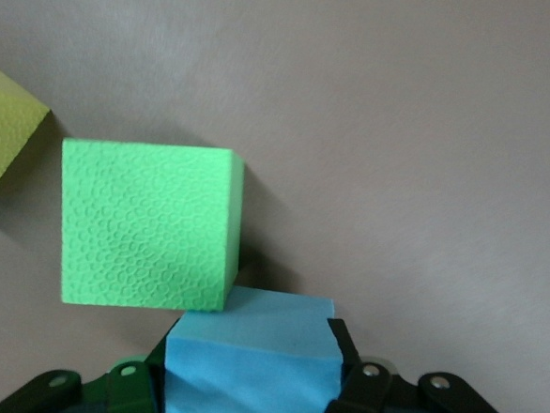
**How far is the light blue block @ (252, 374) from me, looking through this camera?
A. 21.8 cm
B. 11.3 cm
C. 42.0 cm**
B

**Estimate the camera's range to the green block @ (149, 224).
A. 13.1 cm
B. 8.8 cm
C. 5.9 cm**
A

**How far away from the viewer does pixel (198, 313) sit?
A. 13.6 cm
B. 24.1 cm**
A

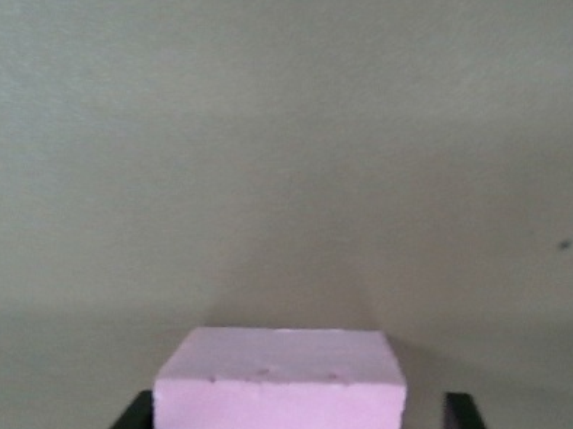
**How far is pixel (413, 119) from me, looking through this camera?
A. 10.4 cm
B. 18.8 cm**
B

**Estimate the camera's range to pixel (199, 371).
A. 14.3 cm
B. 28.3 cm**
A

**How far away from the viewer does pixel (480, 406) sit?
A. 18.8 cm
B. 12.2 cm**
A

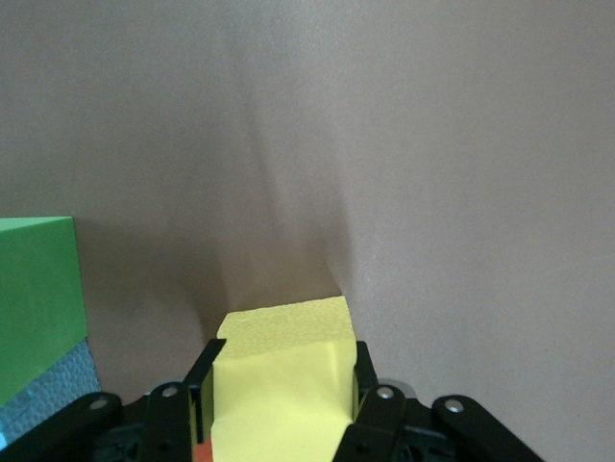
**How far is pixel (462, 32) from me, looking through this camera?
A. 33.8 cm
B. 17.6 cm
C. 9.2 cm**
B

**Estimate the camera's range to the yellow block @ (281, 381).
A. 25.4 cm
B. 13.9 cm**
B

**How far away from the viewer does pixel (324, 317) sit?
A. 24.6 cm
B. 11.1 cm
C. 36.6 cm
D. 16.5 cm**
D

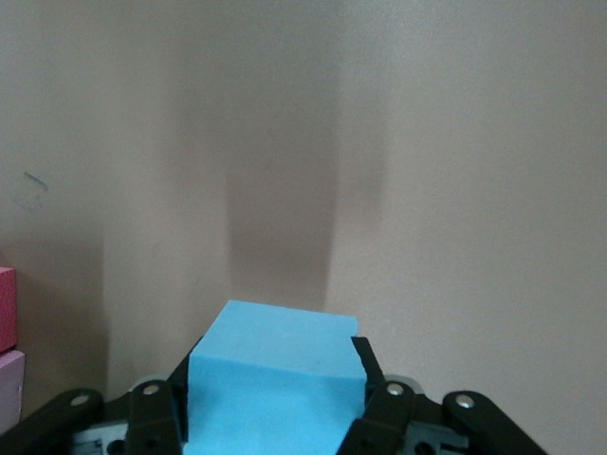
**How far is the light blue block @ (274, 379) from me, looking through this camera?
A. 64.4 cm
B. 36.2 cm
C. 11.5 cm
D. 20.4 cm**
C

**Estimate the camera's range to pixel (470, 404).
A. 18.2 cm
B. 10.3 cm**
B

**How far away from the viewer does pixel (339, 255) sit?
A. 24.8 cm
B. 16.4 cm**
A

